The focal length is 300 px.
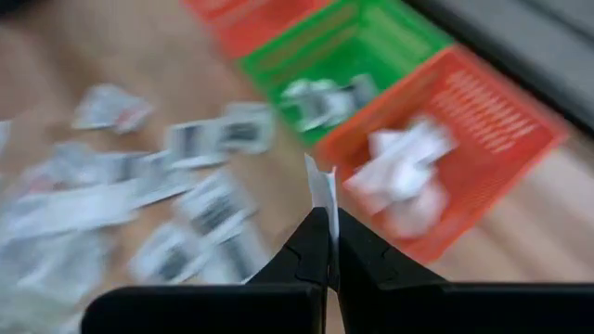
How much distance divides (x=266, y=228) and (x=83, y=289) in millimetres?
162

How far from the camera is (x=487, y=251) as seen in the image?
24.3 centimetres

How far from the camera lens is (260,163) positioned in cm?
28.7

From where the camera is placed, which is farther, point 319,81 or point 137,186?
point 319,81

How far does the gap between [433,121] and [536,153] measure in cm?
8.9

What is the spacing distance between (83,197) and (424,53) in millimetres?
346

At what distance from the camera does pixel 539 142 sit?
0.232 metres

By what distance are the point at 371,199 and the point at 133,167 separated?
22.7cm

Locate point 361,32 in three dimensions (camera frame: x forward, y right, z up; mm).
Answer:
(324, 64, 147)

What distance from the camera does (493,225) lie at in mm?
250

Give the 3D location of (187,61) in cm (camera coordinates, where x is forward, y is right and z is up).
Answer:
(34.0, -13.0, 12.1)

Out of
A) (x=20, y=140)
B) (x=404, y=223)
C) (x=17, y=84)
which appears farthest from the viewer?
(x=17, y=84)

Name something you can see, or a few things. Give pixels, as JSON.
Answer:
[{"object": "white packet", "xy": [322, 189]}]

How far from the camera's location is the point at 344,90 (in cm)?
30.1

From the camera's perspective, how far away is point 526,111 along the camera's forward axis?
0.229 metres

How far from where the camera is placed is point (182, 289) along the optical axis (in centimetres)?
3.5

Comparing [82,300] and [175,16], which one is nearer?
[82,300]

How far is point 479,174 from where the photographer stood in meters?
0.265
